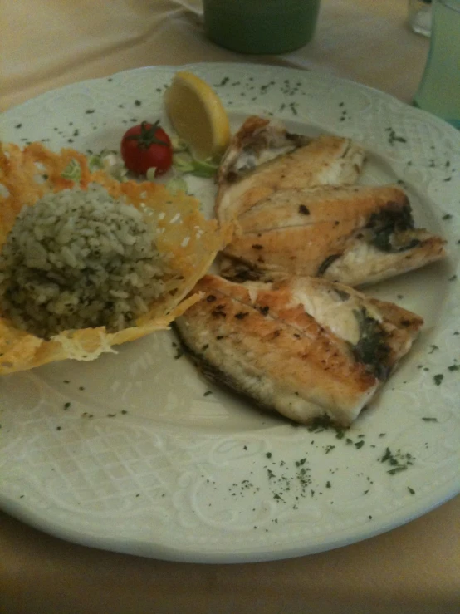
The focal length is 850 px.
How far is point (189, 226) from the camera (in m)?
0.42
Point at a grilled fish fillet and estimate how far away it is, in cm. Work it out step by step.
Location: (296, 343)
Edge pixels: (175, 325), (401, 356)
Apparent span = sqrt((401 - 175)**2 + (356 - 325)**2) = 228 px
Physical span ~ 10.4 cm
Distance = focal length * physical span / apparent span = 850 * 10.4 / 228 = 38.8 cm
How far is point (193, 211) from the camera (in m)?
0.42
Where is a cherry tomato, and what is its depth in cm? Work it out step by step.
Location: (146, 149)
Edge pixels: (124, 133), (170, 165)
Apparent span = sqrt((170 - 124)**2 + (165 - 133)**2) = 56 px
Physical span ~ 3.2 cm
Distance = focal length * physical span / apparent span = 850 * 3.2 / 56 = 48.6 cm
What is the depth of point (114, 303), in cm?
39.9
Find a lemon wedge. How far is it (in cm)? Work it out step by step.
Location: (198, 115)
Edge pixels: (176, 72), (217, 156)
Apparent span = sqrt((217 - 176)**2 + (156 - 72)**2) = 93 px
Physical span ~ 5.4 cm
Distance = focal length * physical span / apparent span = 850 * 5.4 / 93 = 49.4 cm
